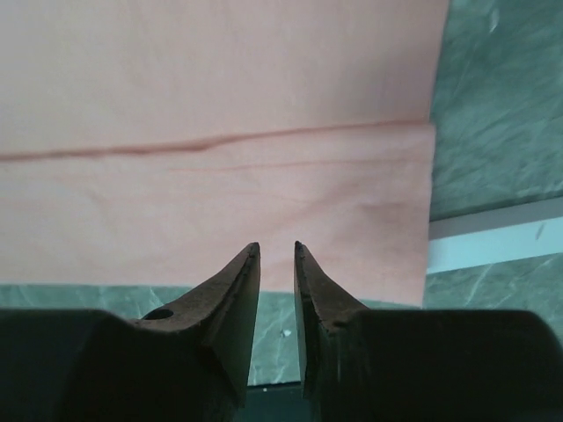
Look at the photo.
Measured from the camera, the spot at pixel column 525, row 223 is 20.6 cm away.
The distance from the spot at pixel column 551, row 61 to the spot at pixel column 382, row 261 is 14.7 cm.
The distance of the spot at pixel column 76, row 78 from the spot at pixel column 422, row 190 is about 21.7 cm.
